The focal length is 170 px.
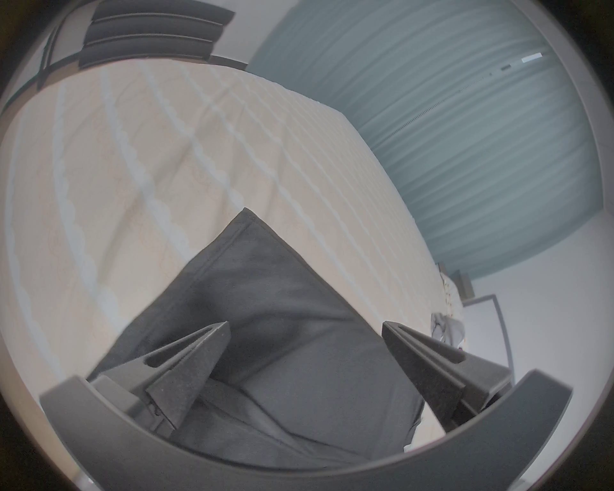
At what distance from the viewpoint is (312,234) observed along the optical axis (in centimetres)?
24.2

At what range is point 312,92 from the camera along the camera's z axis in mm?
1167

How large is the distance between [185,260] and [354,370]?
24.3 cm

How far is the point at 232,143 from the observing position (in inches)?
7.90

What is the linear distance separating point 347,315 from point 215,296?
6.77 inches

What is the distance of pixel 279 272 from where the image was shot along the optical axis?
0.173 metres

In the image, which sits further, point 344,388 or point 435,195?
point 435,195

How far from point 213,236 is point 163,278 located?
0.058m

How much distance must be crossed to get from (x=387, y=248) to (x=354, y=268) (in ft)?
0.667

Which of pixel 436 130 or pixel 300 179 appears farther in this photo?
pixel 436 130

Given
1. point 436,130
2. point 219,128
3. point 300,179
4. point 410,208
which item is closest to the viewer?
point 219,128

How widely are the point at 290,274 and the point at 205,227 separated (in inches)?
3.94

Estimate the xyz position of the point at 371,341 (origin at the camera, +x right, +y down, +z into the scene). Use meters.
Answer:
(0.106, 0.155, 0.234)

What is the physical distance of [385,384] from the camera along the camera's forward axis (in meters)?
0.219

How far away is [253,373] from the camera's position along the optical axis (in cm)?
11.6

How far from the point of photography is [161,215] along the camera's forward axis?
0.117 m

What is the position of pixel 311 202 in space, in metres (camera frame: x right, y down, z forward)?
(0.010, -0.072, 0.270)

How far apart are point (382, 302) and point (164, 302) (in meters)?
0.344

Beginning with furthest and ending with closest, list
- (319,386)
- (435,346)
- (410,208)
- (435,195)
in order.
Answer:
(410,208) → (435,195) → (319,386) → (435,346)

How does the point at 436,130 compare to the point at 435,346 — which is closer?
the point at 435,346

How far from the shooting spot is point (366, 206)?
17.08 inches

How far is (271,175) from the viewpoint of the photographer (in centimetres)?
22.8

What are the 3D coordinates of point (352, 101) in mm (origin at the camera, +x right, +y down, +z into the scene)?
(386, -1197, 1072)
